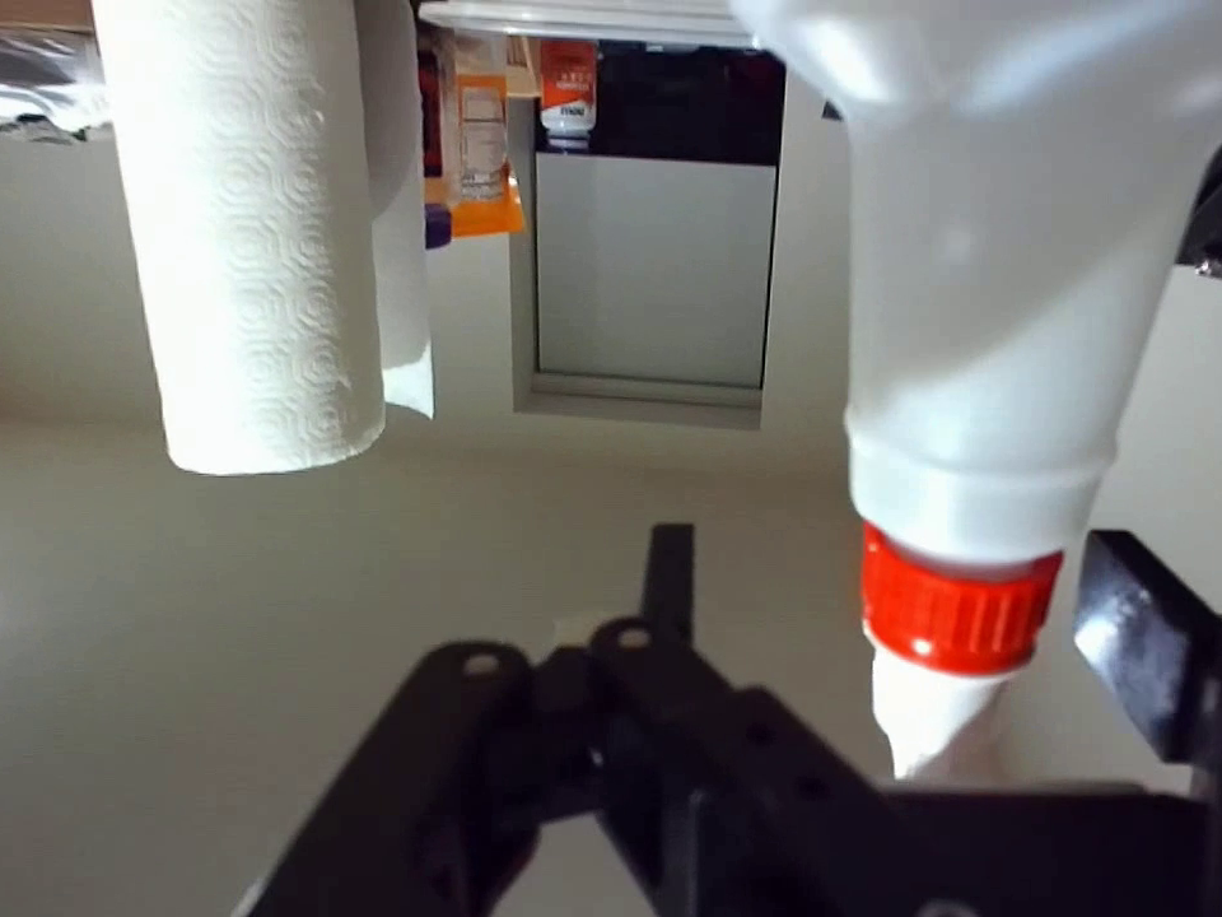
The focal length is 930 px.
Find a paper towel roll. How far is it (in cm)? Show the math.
Location: (247, 241)
Endpoints: (132, 240), (420, 221)
Span in the image = sqrt((420 - 132)^2 + (240 - 221)^2) = 289 px
True span: about 17.8 cm
Distance = focal length * true span / span in the image = 930 * 17.8 / 289 = 57.3 cm
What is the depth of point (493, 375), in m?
4.692
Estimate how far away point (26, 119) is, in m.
2.903
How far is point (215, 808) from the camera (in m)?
2.763
